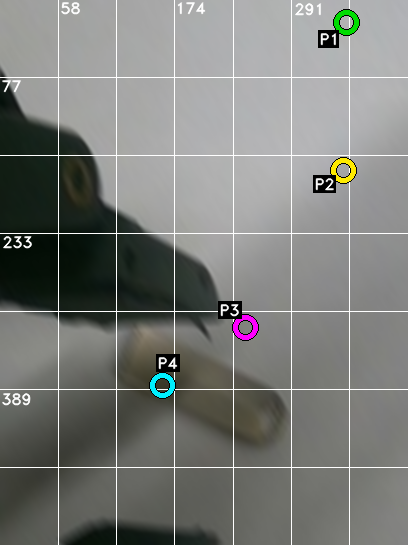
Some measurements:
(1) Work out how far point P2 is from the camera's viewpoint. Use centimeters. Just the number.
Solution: 15.3
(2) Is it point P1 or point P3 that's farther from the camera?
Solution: point P1
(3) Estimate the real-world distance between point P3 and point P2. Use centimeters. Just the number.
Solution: 5.0
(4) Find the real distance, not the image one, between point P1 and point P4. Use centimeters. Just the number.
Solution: 10.9
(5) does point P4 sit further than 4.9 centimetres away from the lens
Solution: Yes
